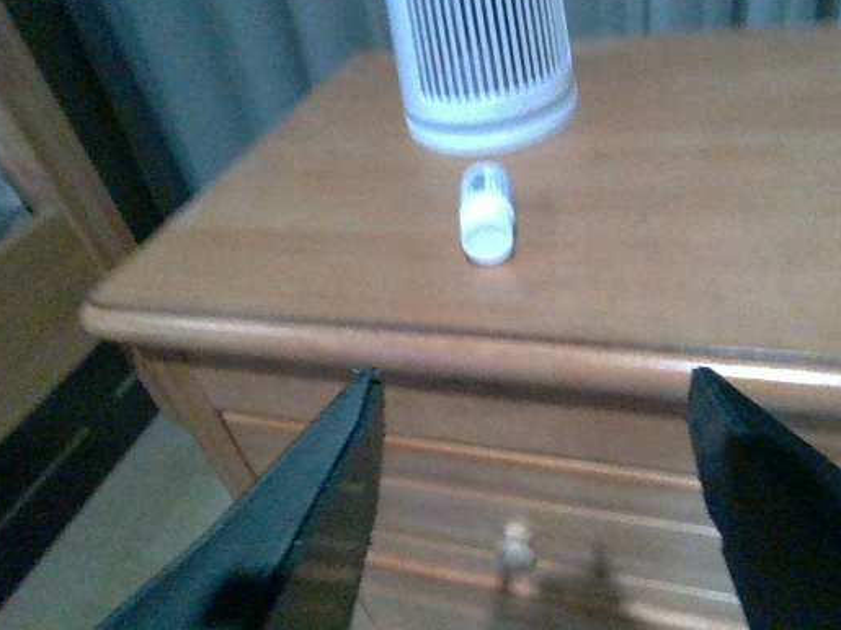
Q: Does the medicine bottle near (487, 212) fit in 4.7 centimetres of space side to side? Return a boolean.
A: true
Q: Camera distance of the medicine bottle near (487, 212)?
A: It's about 12.6 inches away.
